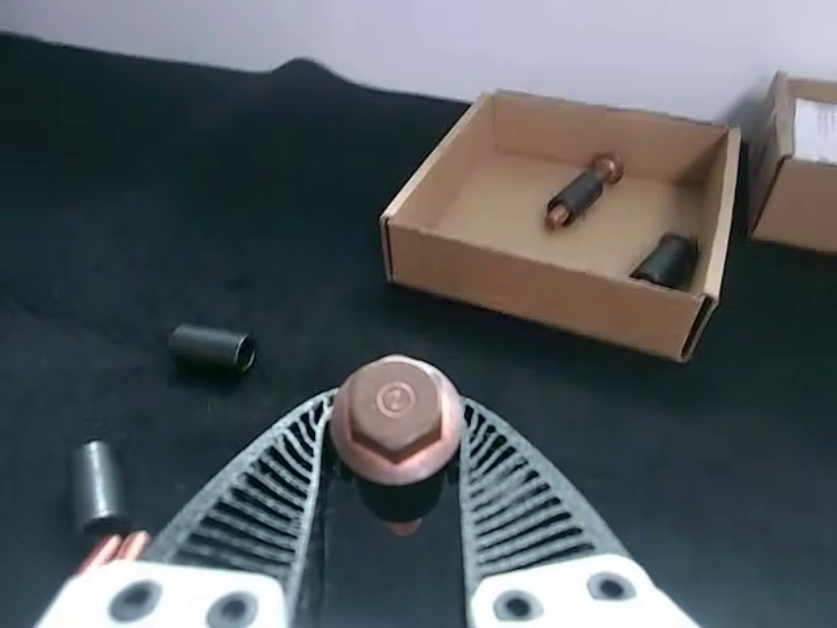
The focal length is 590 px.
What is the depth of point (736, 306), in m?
0.291
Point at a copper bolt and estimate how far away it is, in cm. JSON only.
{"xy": [396, 416], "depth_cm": 11.0}
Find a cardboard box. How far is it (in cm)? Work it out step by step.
Location: (523, 281)
Edge pixels: (420, 166), (726, 250)
Apparent size = sqrt((726 - 420)**2 + (250 - 166)**2) = 317 px
Physical size ~ 15.2 cm
Depth = focal length * physical size / apparent size = 590 * 15.2 / 317 = 28.3 cm
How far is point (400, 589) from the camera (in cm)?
20.9
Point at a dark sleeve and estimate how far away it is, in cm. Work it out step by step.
Location: (211, 348)
Edge pixels: (169, 342), (253, 354)
Apparent size = sqrt((253 - 169)**2 + (354 - 342)**2) = 85 px
Physical size ~ 3.7 cm
Depth = focal length * physical size / apparent size = 590 * 3.7 / 85 = 25.7 cm
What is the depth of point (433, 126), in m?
0.439
